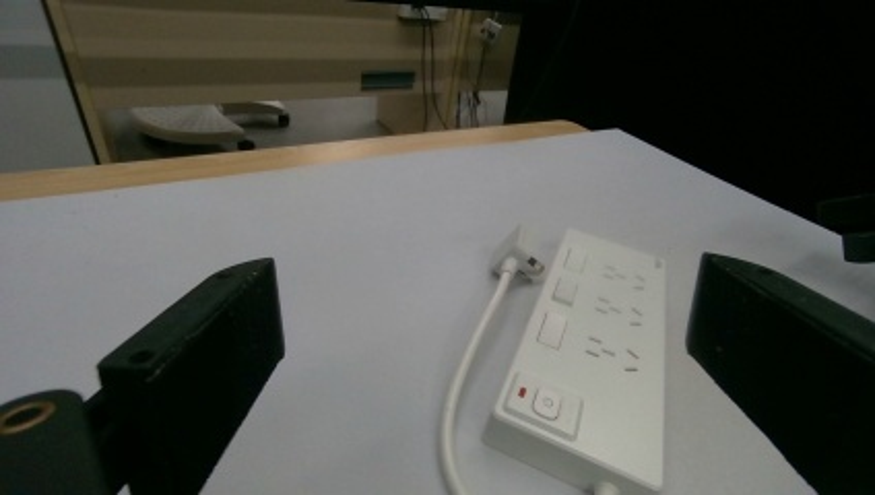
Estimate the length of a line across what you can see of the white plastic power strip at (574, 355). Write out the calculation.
Real size ≈ 8.4 cm
Opposite edges: (523, 336), (664, 389)
Apparent size = sqrt((664 - 523)^2 + (389 - 336)^2) = 151 px
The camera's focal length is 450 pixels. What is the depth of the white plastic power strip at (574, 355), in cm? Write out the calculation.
Depth = focal length * real size / apparent size = 450 * 8.4 / 151 = 25.0 cm
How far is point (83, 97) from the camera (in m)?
1.167
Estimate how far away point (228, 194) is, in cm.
40.1
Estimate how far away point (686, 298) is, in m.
0.372
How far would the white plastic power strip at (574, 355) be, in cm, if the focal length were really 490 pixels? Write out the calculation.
Depth = focal length * real size / apparent size = 490 * 8.4 / 151 = 27.3 cm
